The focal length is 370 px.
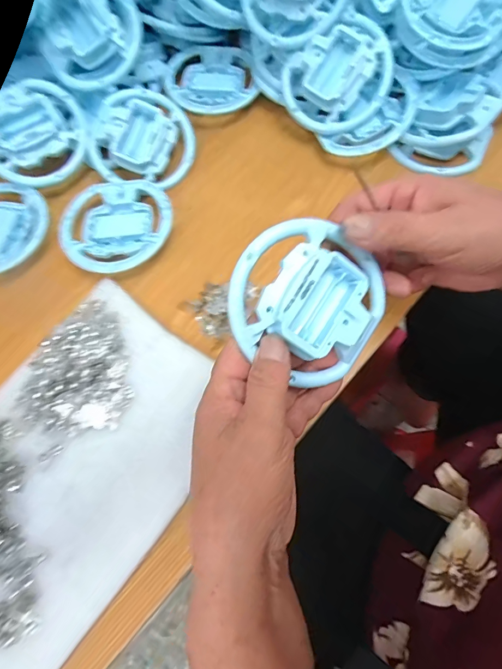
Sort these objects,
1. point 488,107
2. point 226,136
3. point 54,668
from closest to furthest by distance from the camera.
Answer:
point 54,668 → point 488,107 → point 226,136

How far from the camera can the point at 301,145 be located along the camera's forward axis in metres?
0.400

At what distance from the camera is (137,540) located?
0.898ft

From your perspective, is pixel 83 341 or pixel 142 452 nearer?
pixel 142 452

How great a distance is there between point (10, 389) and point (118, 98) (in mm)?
300

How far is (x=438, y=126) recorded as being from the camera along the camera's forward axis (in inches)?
14.24

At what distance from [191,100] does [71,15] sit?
0.128 meters

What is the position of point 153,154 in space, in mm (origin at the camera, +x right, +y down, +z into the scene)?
(-96, -178, 373)

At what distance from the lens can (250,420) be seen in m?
0.191

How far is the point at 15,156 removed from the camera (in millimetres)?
372

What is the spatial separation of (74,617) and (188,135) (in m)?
0.432

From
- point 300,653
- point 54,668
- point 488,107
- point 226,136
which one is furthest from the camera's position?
point 226,136

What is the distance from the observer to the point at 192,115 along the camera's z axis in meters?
0.407

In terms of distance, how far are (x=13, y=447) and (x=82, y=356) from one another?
0.088 meters

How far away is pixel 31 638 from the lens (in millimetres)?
253

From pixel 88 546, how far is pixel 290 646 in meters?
0.162

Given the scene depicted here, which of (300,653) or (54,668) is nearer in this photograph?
(300,653)

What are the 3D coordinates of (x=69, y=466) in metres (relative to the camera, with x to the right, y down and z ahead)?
(-0.142, 0.104, 0.293)

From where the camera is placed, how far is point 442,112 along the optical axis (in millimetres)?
354

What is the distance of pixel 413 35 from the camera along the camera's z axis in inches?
13.64

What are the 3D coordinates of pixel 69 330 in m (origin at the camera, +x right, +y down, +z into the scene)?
(-0.160, -0.003, 0.331)

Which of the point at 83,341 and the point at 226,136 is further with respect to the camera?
the point at 226,136

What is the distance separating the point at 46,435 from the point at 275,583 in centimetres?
21.5
